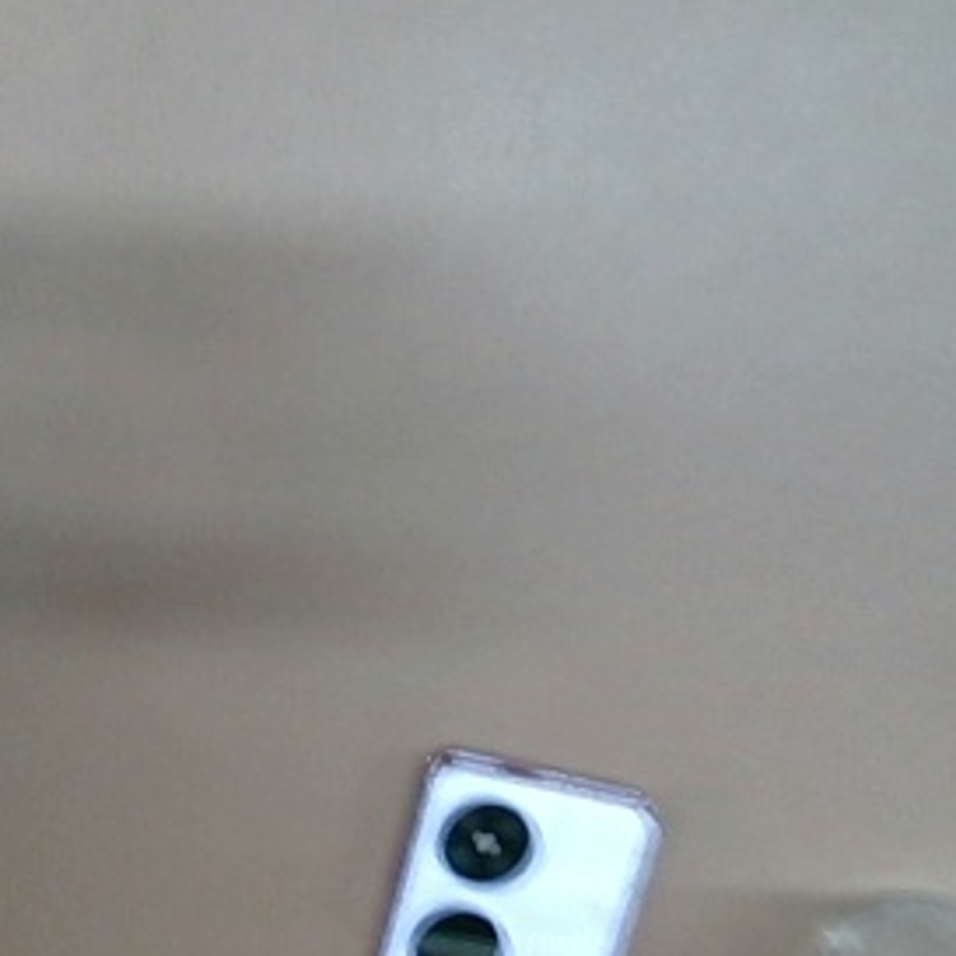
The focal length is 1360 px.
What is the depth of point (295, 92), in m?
0.40
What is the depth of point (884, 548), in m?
0.42
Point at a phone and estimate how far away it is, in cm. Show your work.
Position in the image: (516, 894)
Edge pixels: (399, 865), (636, 925)
Size in the image = sqrt((636 - 399)^2 + (925 - 865)^2) = 244 px
True size ≈ 8.4 cm
Depth = focal length * true size / size in the image = 1360 * 8.4 / 244 = 46.8 cm
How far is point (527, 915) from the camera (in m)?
0.45
